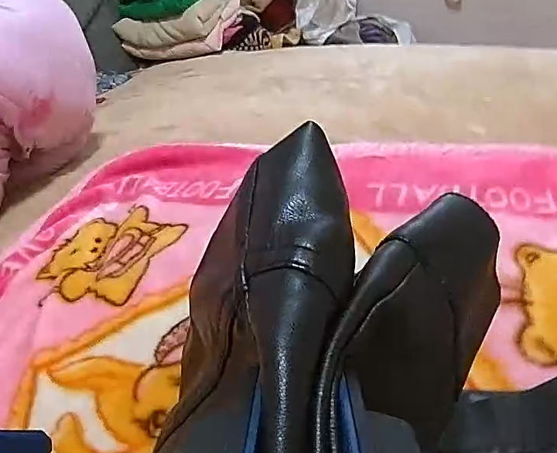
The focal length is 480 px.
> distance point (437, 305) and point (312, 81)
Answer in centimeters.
approx. 116.8 centimeters
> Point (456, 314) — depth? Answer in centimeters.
approx. 14.9 centimeters
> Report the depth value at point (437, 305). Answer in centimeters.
approx. 14.5 centimeters
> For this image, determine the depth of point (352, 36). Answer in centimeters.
approx. 230.6 centimeters
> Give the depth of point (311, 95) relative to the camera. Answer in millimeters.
approx. 1105 millimeters
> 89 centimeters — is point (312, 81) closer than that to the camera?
no
